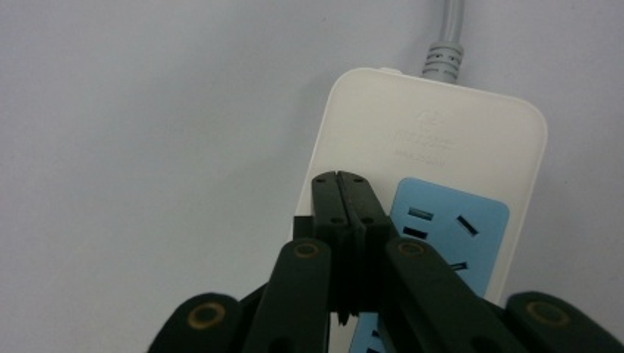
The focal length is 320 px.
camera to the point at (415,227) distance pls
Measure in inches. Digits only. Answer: 4.1
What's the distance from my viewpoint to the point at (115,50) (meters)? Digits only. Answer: 0.172
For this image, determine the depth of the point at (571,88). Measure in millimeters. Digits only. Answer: 122
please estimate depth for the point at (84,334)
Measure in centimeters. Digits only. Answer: 16.7
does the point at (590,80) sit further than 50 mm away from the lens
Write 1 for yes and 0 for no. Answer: 1
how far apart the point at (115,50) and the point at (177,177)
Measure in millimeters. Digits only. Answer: 80
